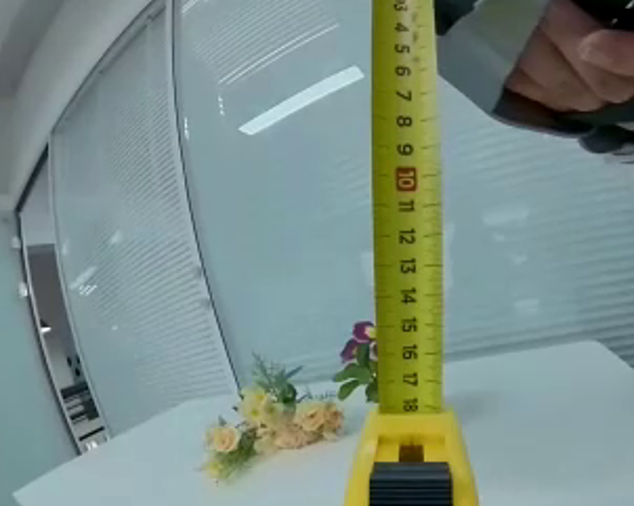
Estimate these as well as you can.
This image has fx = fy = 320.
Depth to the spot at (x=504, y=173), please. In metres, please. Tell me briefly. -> Relative to the camera, the spot at (x=504, y=173) sits at a depth of 0.575 m.
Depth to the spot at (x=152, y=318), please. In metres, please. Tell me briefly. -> Relative to the camera, the spot at (x=152, y=318) sits at a depth of 1.115 m.
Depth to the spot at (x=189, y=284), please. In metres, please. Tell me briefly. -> Relative to the camera, the spot at (x=189, y=284) sits at a depth of 0.999 m.
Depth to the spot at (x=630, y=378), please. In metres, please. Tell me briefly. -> Relative to the camera, the spot at (x=630, y=378) sits at a depth of 0.259 m.
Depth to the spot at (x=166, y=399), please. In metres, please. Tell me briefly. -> Relative to the camera, the spot at (x=166, y=399) sits at a depth of 1.095 m.
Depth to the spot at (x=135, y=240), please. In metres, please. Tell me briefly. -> Relative to the camera, the spot at (x=135, y=240) sits at a depth of 1.166 m.
